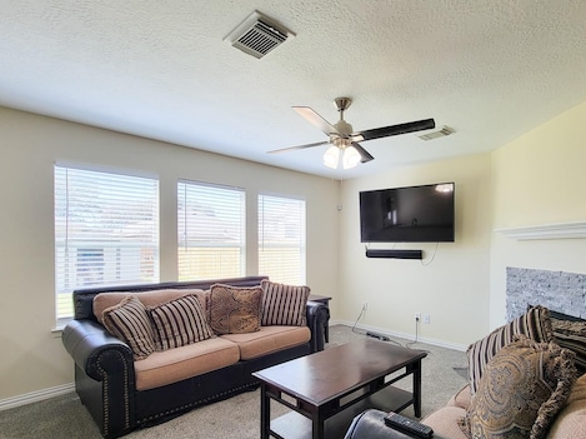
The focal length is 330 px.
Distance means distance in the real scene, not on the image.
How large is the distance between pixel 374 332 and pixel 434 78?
3.75 metres

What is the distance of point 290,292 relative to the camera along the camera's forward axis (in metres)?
3.67

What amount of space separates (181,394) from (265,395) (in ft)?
2.89

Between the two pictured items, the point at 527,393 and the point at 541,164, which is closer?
the point at 527,393

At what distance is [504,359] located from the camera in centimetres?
114

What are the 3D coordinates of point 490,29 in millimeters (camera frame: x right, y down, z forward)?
(1046, -991, 1788)

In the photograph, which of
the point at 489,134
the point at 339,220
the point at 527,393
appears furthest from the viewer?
the point at 339,220

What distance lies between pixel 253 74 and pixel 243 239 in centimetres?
248

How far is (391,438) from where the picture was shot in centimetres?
98

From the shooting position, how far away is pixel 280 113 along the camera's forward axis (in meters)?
2.94

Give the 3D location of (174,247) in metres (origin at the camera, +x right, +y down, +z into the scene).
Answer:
(-1.33, 0.33, 3.81)

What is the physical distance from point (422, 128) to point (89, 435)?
3.08 meters

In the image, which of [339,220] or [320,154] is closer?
[320,154]

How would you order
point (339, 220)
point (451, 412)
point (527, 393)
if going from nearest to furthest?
point (527, 393) < point (451, 412) < point (339, 220)

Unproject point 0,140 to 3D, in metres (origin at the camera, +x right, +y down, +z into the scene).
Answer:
(-2.40, -0.63, 2.95)

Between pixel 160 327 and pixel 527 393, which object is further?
pixel 160 327

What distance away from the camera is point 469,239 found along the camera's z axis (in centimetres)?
406

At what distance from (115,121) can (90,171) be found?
0.55 m

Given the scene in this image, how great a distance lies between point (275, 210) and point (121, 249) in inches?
82.1

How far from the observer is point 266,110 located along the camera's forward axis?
2903 millimetres

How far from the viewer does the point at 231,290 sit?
3425 millimetres

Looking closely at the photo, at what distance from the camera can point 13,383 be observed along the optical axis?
278 centimetres

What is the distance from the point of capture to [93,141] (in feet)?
11.1
